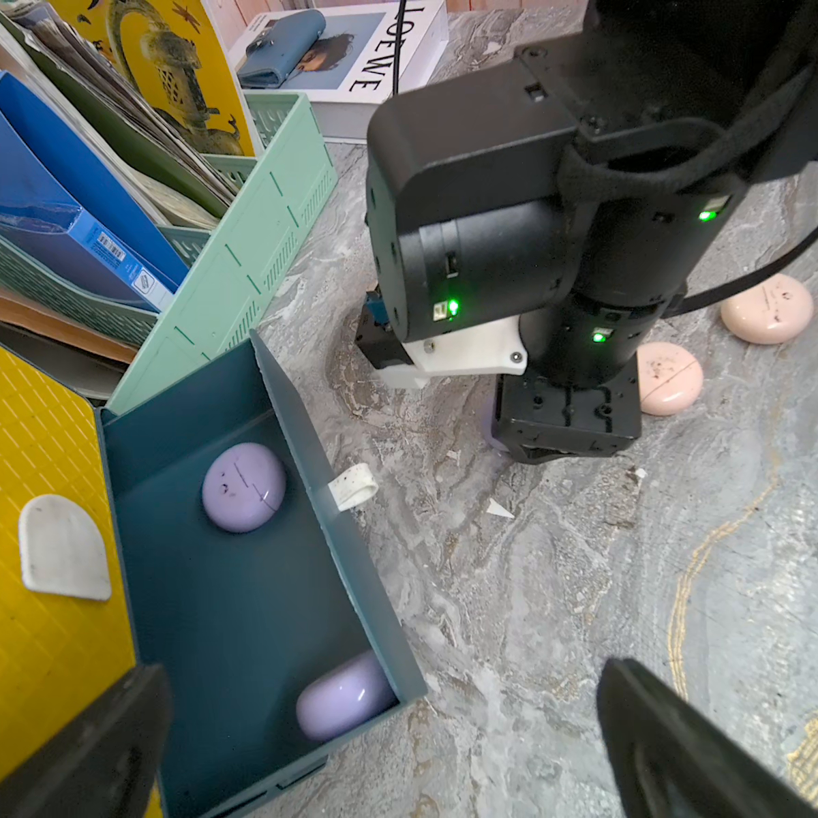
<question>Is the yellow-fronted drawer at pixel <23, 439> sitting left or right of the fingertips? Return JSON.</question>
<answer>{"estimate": "left"}</answer>
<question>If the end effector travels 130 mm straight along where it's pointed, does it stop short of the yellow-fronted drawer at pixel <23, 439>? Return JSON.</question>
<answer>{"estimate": false}</answer>
